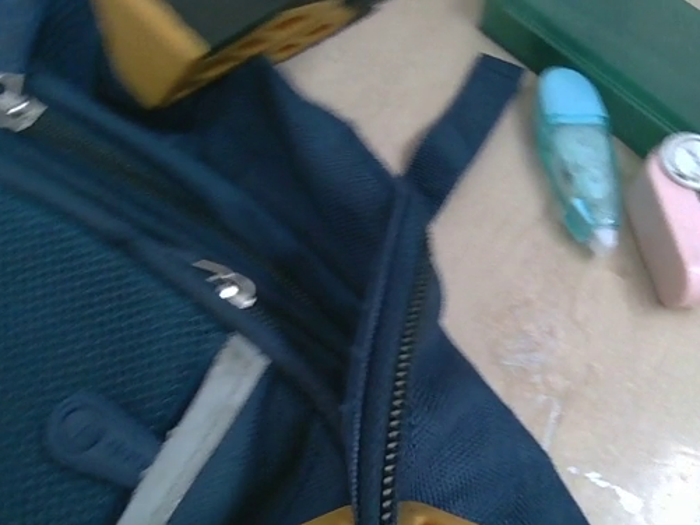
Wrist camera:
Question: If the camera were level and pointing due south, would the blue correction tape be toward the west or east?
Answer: west

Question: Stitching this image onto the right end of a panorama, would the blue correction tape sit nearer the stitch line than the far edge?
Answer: no

